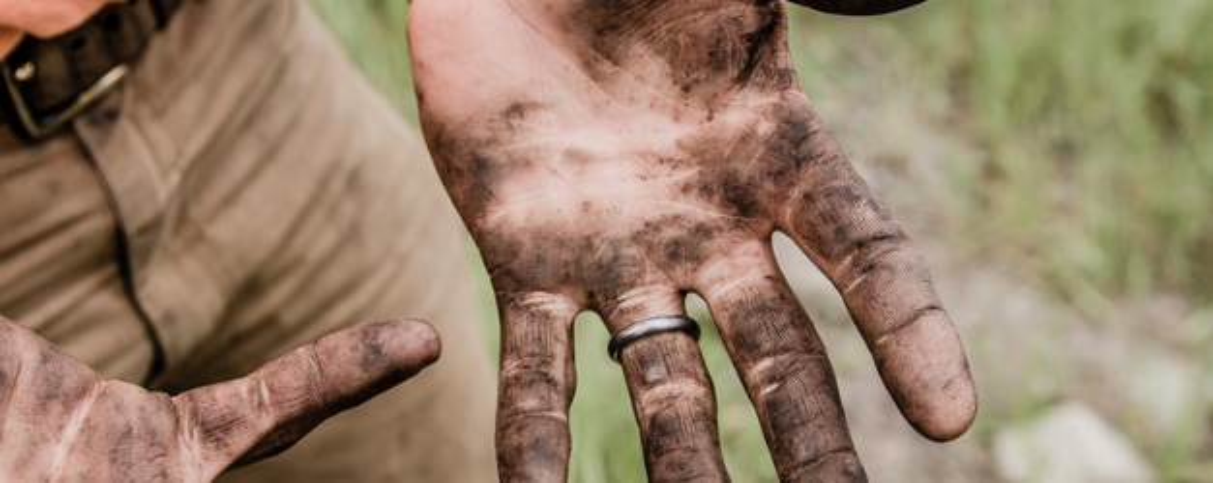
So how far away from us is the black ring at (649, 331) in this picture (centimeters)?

The black ring at (649, 331) sits about 50.8 cm away.

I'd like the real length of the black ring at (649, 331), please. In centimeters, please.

Around 2.2 cm long.

